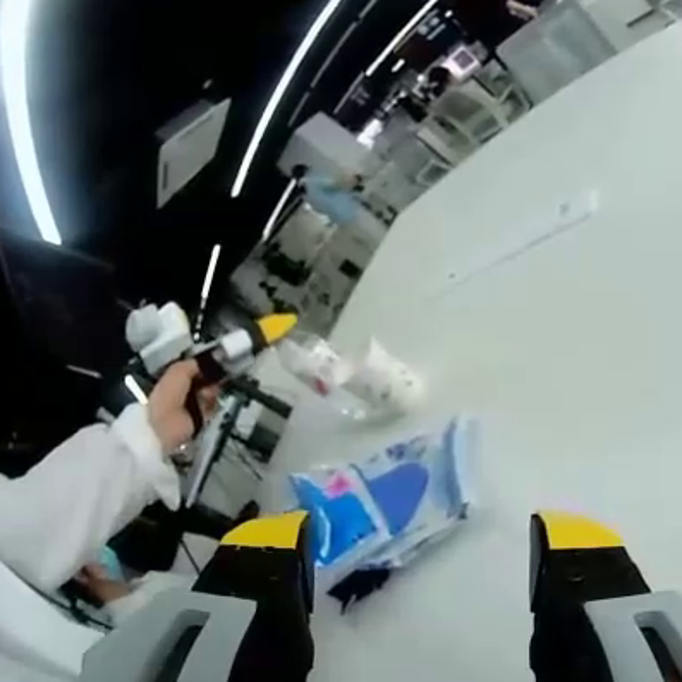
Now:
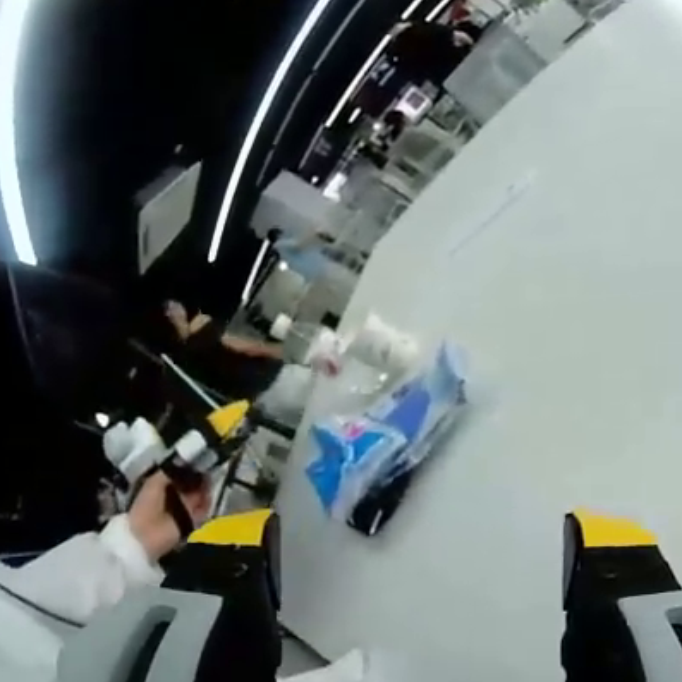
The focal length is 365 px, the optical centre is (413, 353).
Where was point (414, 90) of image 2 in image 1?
[464, 49]
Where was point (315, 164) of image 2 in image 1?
[351, 110]
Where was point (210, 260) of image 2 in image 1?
[233, 195]
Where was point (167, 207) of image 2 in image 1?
[190, 143]
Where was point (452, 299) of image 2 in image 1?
[475, 341]
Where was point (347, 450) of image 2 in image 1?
[324, 531]
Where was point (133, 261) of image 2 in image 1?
[151, 195]
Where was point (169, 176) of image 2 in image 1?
[195, 111]
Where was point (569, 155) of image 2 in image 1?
[654, 188]
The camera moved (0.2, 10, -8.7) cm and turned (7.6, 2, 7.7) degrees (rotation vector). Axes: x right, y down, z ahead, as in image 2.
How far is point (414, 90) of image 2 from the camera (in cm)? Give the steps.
In image 1: (464, 49)
Lens distortion: too large to triangulate
Estimated depth ≈ 278.9 cm
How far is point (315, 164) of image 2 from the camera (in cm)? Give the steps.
In image 1: (351, 110)
Lens distortion: too large to triangulate
Estimated depth ≈ 344.6 cm
